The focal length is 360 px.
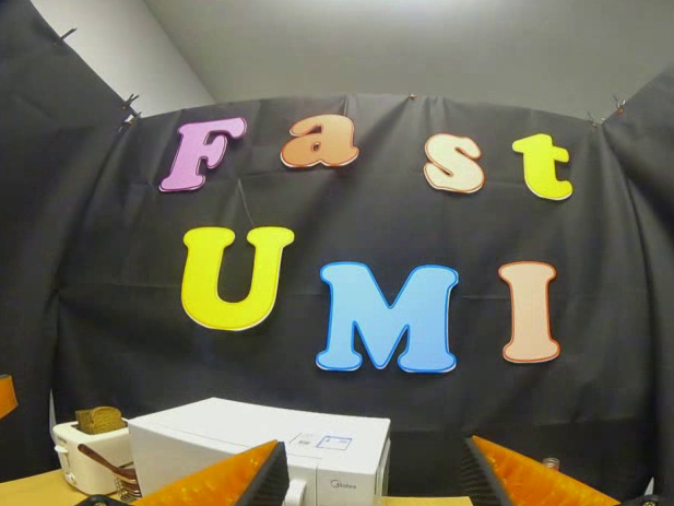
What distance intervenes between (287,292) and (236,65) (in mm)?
2315

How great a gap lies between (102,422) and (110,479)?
145 millimetres

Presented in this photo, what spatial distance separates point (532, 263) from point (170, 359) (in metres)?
1.045

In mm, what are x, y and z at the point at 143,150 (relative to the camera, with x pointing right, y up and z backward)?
(-772, 486, -1202)

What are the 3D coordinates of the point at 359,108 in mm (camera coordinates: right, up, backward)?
(65, 561, -1107)

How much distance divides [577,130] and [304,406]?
129.1cm

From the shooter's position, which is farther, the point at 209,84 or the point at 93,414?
the point at 209,84

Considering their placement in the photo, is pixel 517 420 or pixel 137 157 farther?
pixel 137 157

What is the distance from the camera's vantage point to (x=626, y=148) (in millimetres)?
731

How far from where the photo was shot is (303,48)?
6.880 feet

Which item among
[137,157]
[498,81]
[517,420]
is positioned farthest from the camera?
[498,81]

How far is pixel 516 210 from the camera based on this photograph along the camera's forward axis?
88.1 centimetres

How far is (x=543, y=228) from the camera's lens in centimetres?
85.0

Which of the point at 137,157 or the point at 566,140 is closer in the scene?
the point at 566,140

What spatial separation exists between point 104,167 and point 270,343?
109.6cm

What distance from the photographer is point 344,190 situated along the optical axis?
0.980 m

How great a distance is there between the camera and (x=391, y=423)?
77.0 cm

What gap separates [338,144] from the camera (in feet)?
3.449

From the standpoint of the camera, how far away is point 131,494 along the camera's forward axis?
424 mm

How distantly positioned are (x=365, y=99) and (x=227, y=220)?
25.70 inches

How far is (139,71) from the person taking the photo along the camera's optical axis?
1.766 meters

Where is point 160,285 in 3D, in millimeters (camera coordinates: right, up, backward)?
(-535, -94, -960)

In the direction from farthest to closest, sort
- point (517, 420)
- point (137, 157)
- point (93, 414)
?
1. point (137, 157)
2. point (517, 420)
3. point (93, 414)
